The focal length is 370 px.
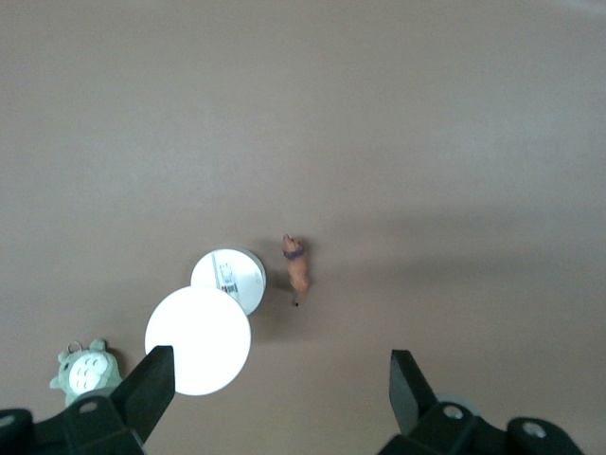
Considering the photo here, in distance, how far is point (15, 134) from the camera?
0.595m

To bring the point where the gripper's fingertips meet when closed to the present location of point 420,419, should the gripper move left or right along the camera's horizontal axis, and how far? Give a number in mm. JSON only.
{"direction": "right", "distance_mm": 44}

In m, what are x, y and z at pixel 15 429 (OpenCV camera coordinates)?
(-0.076, 0.052, 0.096)

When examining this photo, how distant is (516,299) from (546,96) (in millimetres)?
338

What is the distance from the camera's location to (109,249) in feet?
2.025

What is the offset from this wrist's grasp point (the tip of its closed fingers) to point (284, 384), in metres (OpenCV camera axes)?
(-0.027, 0.207, 0.481)

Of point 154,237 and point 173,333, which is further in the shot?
point 154,237

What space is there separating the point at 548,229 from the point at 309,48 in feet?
1.628

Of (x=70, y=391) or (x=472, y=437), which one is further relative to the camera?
(x=70, y=391)

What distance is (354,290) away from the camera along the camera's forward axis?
0.625m

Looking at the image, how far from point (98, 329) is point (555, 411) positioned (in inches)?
32.20

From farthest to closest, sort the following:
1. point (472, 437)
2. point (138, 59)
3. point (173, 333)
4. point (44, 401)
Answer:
point (44, 401)
point (138, 59)
point (173, 333)
point (472, 437)

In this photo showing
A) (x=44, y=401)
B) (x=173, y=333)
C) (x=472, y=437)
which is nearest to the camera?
(x=472, y=437)

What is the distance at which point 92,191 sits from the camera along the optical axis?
60.6 centimetres

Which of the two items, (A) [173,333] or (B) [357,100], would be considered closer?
(A) [173,333]

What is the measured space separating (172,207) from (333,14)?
403 millimetres

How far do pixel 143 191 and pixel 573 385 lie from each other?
815 mm

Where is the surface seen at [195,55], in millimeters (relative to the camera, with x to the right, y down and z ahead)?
(-176, -281, 582)

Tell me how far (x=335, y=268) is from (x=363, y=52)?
1.154 ft

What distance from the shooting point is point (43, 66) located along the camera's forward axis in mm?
583

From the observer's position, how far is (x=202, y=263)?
59.0 centimetres

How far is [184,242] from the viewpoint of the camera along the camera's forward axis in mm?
616

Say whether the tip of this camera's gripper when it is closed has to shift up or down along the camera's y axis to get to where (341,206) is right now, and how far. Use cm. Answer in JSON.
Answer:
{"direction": "up", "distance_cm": 10.4}

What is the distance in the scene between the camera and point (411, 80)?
0.585m

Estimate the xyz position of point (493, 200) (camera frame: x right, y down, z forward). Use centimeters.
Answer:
(31.2, -5.2, 60.7)

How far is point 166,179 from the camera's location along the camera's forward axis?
604 mm

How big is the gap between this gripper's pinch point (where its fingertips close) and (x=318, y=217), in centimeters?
45.6
